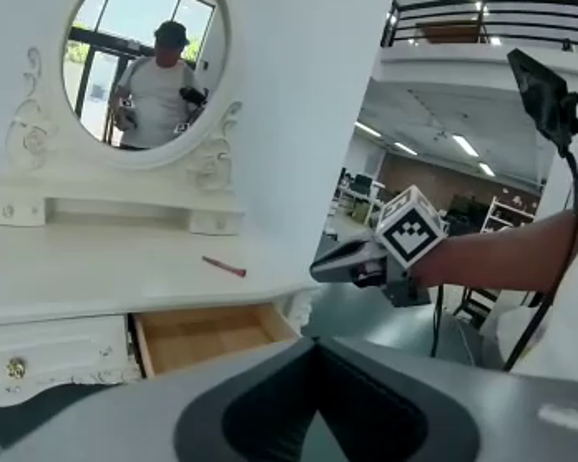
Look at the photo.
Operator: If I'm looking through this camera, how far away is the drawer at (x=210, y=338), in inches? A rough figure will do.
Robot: Roughly 22 inches.
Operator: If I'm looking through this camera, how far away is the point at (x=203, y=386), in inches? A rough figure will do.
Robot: Roughly 3 inches.
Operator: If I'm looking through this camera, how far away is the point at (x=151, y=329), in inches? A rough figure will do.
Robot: Roughly 20 inches.
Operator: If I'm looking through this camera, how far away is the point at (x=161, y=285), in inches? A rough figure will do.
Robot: Roughly 19 inches.
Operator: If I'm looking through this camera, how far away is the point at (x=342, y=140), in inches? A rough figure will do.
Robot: Roughly 44 inches.
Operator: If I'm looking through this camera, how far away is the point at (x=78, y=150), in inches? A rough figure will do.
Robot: Roughly 22 inches.
